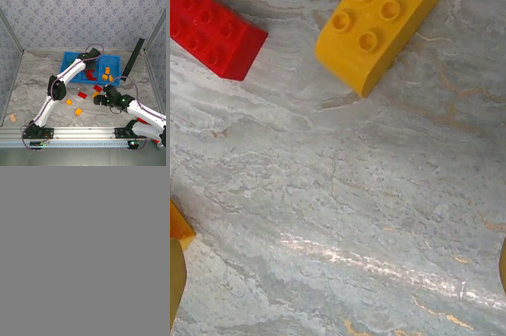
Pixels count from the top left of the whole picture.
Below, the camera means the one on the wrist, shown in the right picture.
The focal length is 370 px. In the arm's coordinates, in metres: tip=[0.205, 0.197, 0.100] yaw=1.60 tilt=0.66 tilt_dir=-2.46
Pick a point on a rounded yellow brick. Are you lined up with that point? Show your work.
Rounded yellow brick: at (377, 18)
Spot straight below the gripper: (419, 202)
Offset right in the picture ≈ -0.011 m
Offset up in the picture ≈ 0.082 m
Picture right, in the arm's axes = (cos(yaw), sin(yaw)) = (cos(1.60), sin(1.60)) = (-0.029, 1.000)
Picture up, in the arm's axes = (-sin(yaw), cos(yaw)) = (-1.000, -0.029)
Move = offset right × picture right + offset up × picture up = -0.011 × (-0.029, 1.000) + 0.082 × (-1.000, -0.029) = (-0.082, -0.013) m
Goal = tip + move = (0.205, 0.197) + (-0.082, -0.013) = (0.123, 0.184) m
Distance to move = √((-0.082)² + (-0.013)²) = 0.083 m
Lined up (within 0.02 m)? 0.083 ≥ 0.02, so no
